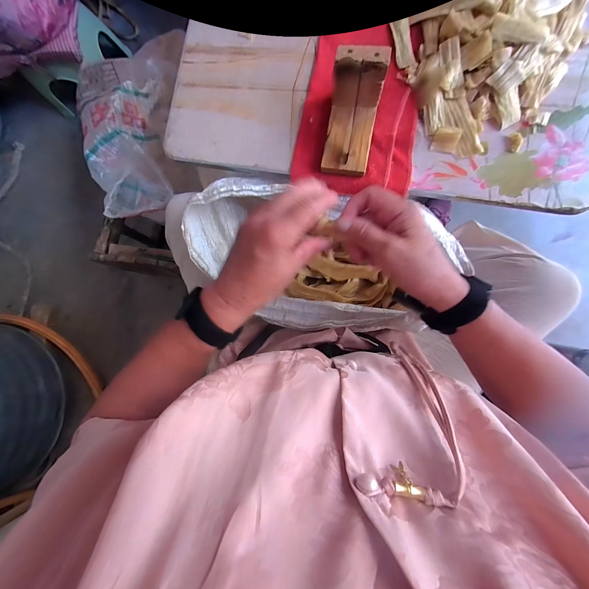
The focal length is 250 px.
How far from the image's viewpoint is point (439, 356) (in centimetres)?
40.8

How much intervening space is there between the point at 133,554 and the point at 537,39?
57.5 centimetres

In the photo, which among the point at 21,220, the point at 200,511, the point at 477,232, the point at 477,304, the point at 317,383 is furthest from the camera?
the point at 21,220

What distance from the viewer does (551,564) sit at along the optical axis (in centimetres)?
13.0

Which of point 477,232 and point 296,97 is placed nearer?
point 296,97

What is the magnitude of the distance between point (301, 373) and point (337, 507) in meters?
0.09

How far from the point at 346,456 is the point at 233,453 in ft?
0.24

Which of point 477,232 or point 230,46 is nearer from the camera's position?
point 230,46

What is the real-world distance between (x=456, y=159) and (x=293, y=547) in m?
0.43

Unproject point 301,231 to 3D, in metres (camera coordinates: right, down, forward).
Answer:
(0.007, -0.056, 0.226)

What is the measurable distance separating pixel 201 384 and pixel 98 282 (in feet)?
3.34

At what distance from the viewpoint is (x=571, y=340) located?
814mm

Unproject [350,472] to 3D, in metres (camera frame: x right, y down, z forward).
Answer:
(0.035, 0.111, 0.157)

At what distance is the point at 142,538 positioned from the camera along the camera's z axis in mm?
118

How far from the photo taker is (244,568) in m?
0.11

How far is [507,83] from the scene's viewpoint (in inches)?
12.19

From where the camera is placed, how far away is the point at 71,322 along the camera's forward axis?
0.92m

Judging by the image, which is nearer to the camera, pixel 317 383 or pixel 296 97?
pixel 317 383

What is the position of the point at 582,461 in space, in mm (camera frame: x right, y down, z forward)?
(218, 126, 191)

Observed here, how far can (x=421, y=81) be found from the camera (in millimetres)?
333

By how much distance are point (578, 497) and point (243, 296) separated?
10.62 inches

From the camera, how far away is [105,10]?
93.1 centimetres

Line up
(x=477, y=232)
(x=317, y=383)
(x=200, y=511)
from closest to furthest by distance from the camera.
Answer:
(x=200, y=511) < (x=317, y=383) < (x=477, y=232)
